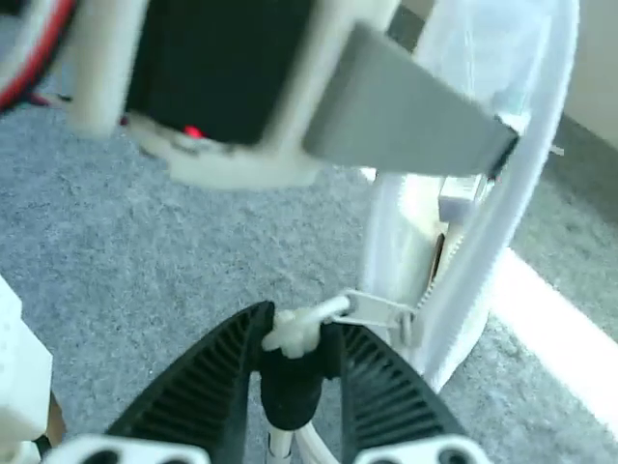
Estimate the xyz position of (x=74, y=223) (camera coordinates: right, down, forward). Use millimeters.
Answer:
(-166, -6, 296)

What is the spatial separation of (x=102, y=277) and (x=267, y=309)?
0.20m

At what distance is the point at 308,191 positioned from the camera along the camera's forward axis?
1.117 feet

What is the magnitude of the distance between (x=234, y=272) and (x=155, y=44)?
235 millimetres

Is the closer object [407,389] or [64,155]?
[407,389]

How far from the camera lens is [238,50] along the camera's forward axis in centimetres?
6.6

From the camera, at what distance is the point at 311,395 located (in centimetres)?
12.2

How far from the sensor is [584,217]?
364mm

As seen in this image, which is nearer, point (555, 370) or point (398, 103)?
point (398, 103)

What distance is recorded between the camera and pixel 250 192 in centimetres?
33.2

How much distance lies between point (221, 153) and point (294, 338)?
0.06m

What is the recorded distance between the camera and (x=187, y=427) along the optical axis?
8.2cm

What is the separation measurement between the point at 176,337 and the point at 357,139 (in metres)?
0.21

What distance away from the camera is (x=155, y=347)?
25.2 centimetres

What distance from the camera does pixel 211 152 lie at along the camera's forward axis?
7.7cm

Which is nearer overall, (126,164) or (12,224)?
(12,224)

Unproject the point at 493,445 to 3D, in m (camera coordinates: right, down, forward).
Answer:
(0.096, 0.118, 0.243)
